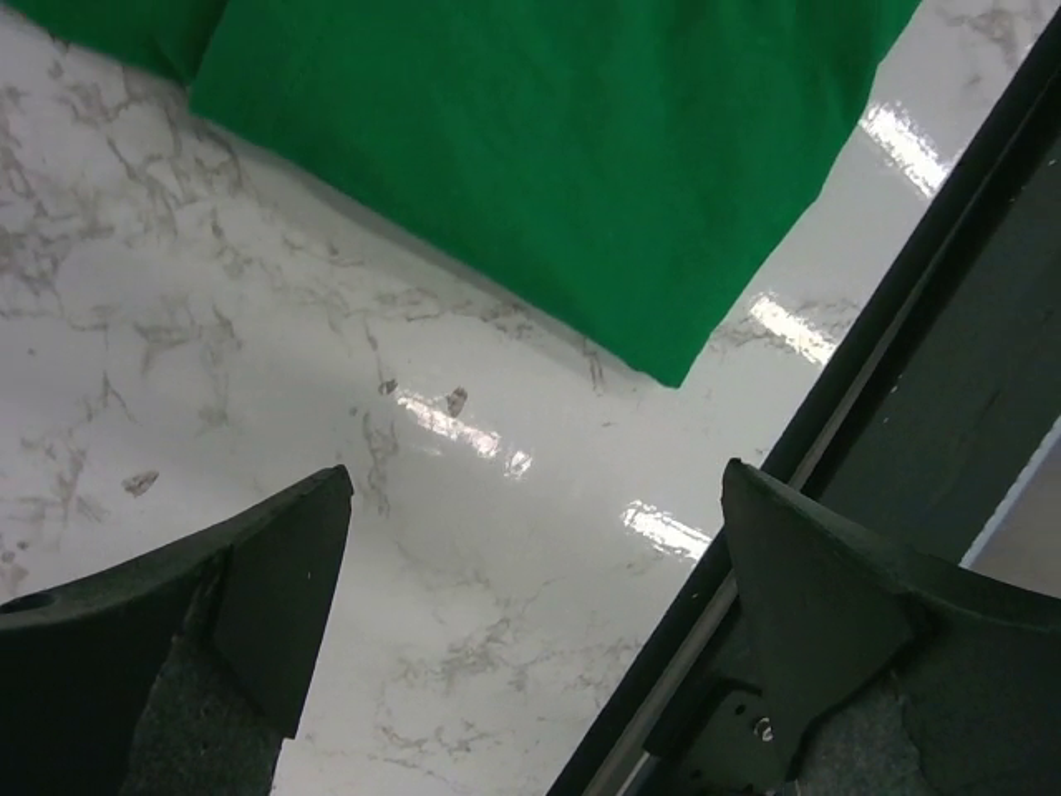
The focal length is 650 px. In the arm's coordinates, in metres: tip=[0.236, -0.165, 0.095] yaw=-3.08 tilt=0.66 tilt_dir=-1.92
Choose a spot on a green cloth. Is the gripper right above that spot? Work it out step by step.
Green cloth: at (614, 156)
Where the gripper would land: (461, 387)
Gap right in the image ≈ 0.049 m
Gap up in the image ≈ 0.076 m
Image right, in the arm's axes = (cos(yaw), sin(yaw)) = (cos(-3.08), sin(-3.08)) = (-0.998, -0.062)
Image up, in the arm's axes = (-sin(yaw), cos(yaw)) = (0.062, -0.998)
Move = gap right × image right + gap up × image up = 0.049 × (-0.998, -0.062) + 0.076 × (0.062, -0.998) = (-0.044, -0.079) m
New position = tip + move = (0.236, -0.165) + (-0.044, -0.079) = (0.192, -0.244) m
Length of the move = √((-0.044)² + (-0.079)²) = 0.090 m
Lined up (within 0.02 m)? 0.090 ≥ 0.02, so no
